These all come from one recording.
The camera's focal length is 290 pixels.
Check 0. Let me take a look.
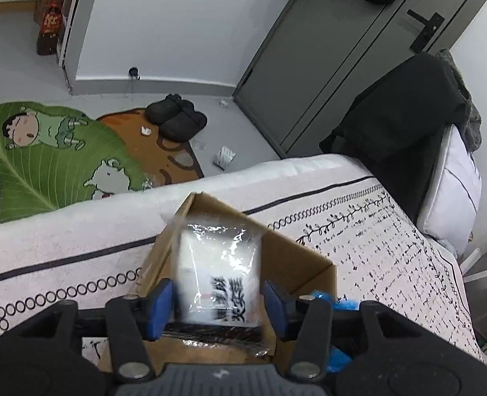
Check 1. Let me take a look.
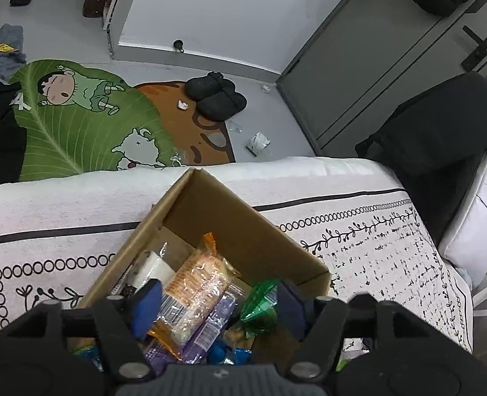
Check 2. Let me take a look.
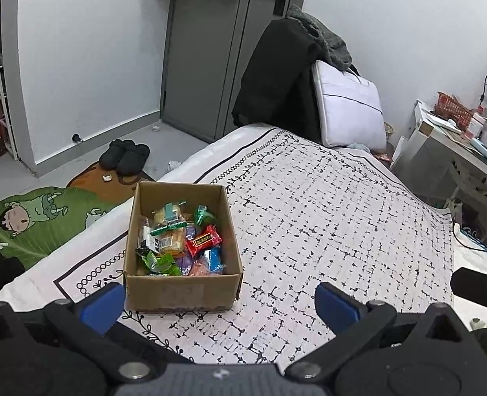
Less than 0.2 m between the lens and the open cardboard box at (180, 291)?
Nope.
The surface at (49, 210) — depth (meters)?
1.04
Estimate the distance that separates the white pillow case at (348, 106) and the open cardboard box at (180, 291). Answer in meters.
0.80
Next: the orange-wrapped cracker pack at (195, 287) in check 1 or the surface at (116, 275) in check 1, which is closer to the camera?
surface at (116, 275) in check 1
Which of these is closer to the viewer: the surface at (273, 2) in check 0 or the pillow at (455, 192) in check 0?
pillow at (455, 192) in check 0
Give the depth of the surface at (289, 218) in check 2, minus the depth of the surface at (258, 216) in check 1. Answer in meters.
0.37
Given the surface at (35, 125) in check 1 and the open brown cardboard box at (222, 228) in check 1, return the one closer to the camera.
open brown cardboard box at (222, 228) in check 1
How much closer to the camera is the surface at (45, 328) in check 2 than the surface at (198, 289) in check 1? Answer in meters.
0.15
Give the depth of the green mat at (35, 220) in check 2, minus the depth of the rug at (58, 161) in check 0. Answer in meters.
0.19
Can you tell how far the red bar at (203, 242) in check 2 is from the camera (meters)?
0.46
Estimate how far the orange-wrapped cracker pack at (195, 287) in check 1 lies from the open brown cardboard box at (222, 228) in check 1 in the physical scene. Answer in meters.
0.06
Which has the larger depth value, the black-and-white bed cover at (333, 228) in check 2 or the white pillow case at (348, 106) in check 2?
white pillow case
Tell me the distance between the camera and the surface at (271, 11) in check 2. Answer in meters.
1.18
